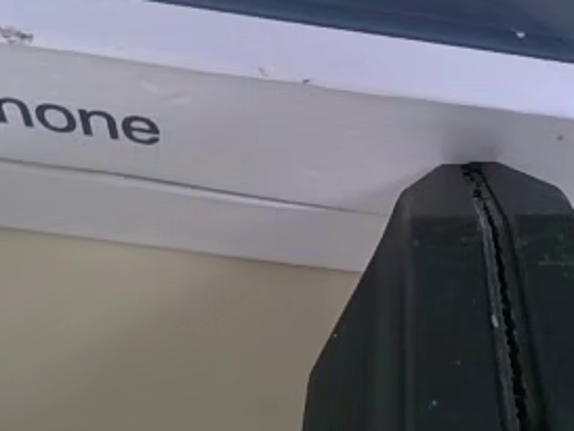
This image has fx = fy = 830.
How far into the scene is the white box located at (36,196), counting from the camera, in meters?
0.117 m
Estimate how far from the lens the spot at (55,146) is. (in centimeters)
10.5 cm
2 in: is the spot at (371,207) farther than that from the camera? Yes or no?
yes
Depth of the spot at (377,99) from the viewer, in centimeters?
8.8 cm
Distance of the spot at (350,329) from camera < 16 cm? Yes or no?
yes
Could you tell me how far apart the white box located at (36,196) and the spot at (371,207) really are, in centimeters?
4.6 cm
